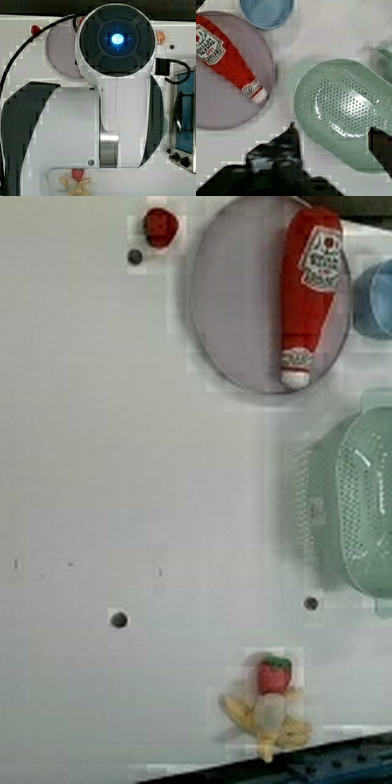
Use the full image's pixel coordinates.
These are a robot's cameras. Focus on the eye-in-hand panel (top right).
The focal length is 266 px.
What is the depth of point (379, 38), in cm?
59.3
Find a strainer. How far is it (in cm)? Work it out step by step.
Pixel: (356, 112)
Endpoints: (329, 150), (381, 78)
Size in pixels = √((381 - 329)² + (150 - 78)²) = 89 px
True size ≈ 17.9 cm
Distance from the camera = focal length · true size / size in pixels = 266 · 17.9 / 89 = 53.5 cm
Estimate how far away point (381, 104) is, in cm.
54.9
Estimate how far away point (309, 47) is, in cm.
58.8
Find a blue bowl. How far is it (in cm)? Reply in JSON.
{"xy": [267, 5], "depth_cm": 57.0}
